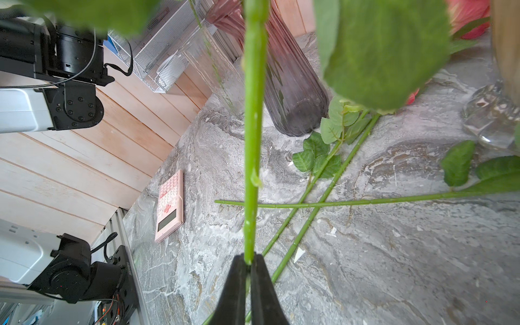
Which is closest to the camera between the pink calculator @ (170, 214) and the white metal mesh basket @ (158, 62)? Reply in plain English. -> When the pink calculator @ (170, 214) and the white metal mesh basket @ (158, 62) are compared by distance to the camera, the closer is the pink calculator.
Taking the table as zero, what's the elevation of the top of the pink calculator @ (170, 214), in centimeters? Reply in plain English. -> The top of the pink calculator @ (170, 214) is 1.8 cm above the table.
